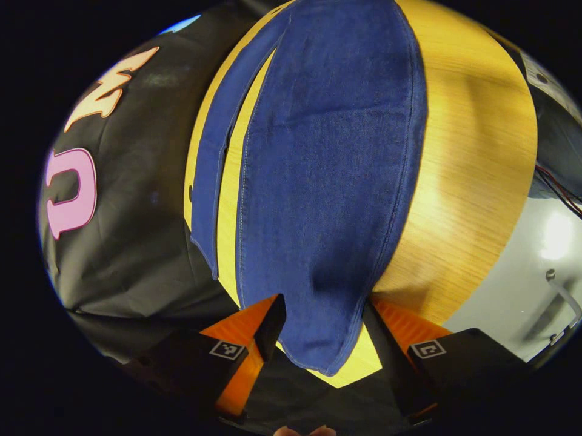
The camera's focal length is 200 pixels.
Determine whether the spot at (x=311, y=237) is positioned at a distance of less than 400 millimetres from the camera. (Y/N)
Y
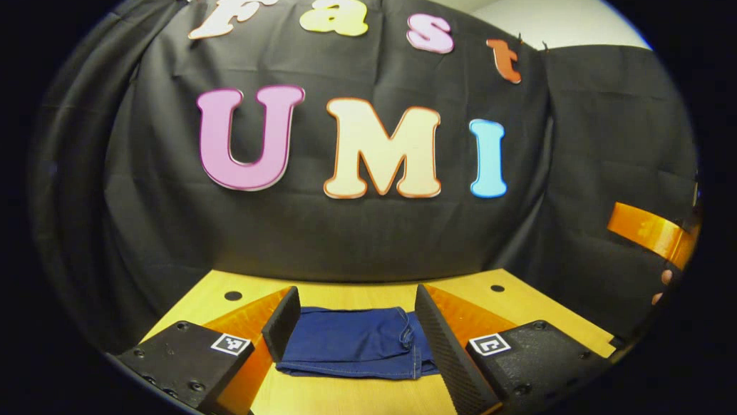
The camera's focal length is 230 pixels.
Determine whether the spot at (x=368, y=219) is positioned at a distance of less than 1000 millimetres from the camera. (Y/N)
Y
